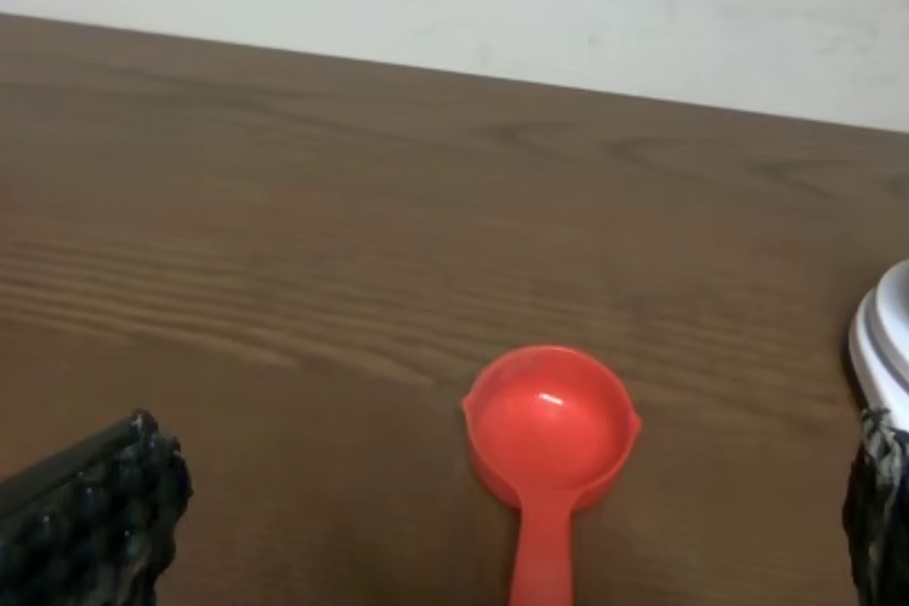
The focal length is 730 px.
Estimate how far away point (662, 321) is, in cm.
37.0
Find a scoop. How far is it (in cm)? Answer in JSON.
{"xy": [553, 424], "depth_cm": 29.3}
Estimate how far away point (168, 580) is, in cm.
23.4
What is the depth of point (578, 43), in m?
0.592
